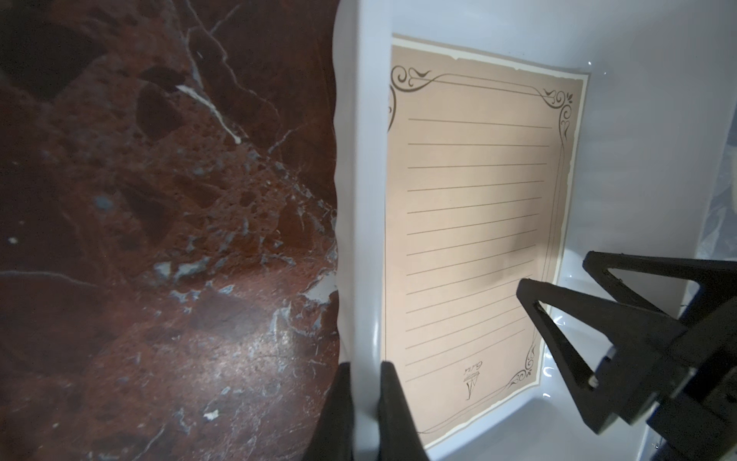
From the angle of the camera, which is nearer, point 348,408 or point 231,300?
point 348,408

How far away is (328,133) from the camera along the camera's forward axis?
4.93 inches

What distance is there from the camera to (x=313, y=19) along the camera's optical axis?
113 mm

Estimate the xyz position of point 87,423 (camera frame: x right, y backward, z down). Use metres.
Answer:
(-0.114, -0.105, 0.075)

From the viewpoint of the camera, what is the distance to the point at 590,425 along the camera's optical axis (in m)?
0.138

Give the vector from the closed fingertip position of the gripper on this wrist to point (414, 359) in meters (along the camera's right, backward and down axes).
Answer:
(0.031, -0.076, 0.031)

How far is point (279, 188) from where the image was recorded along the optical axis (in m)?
0.120

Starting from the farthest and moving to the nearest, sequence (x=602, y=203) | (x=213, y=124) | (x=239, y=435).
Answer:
(x=602, y=203)
(x=239, y=435)
(x=213, y=124)

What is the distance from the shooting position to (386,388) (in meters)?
0.078

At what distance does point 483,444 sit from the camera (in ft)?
0.719

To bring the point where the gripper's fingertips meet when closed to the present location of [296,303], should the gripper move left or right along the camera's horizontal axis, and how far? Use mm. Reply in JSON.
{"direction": "left", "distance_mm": 37}

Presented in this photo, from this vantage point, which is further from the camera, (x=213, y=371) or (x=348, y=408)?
(x=213, y=371)

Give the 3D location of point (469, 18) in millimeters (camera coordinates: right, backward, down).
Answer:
(50, -125, -96)

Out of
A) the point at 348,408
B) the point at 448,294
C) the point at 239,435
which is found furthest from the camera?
the point at 448,294

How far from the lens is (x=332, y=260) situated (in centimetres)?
13.8

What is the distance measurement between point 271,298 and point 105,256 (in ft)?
0.212

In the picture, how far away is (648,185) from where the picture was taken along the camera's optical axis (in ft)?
0.561

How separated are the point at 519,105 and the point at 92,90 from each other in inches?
8.31

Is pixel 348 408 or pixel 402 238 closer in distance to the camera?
pixel 348 408

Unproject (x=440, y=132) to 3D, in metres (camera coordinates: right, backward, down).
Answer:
(0.041, -0.146, -0.051)

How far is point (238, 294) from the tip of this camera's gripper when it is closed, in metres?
0.069

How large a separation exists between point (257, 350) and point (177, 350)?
0.034 meters

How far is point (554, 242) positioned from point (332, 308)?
0.191 m

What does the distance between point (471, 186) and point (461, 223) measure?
23 millimetres

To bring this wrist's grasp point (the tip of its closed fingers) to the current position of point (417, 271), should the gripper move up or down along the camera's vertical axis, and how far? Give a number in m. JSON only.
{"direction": "up", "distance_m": 0.026}

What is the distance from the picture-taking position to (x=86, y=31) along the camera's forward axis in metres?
0.085
